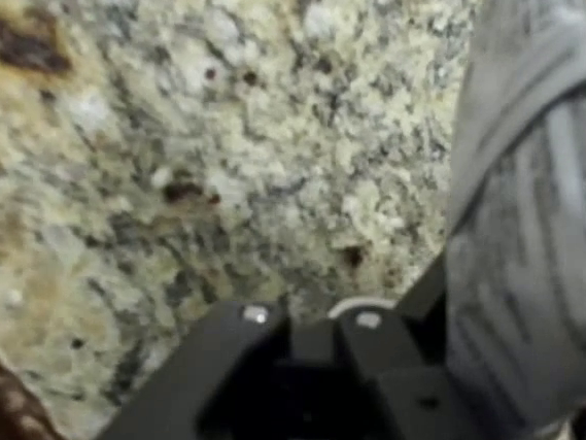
The actual distance between the point at 135,383 and the point at 337,132 is close to 7.9 centimetres.
The point at 478,431 and the point at 186,413 are 3.8 centimetres apart.
Of the point at 186,413 and the point at 337,132, the more remote from the camera is the point at 337,132.
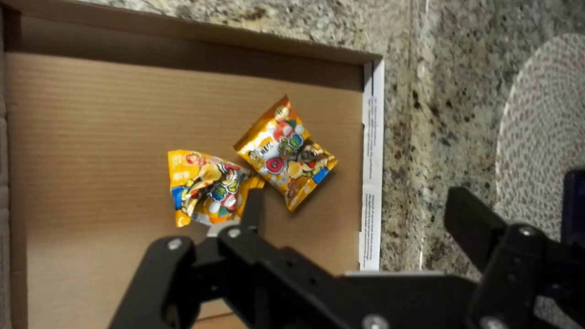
The actual distance between the point at 118,284 and the box at 91,114 is close to 17.2 centimetres.
The point at 557,313 and the point at 496,210 are 24.1 centimetres apart.
Of the point at 569,136 and the point at 118,284, the more remote from the camera is the point at 569,136.
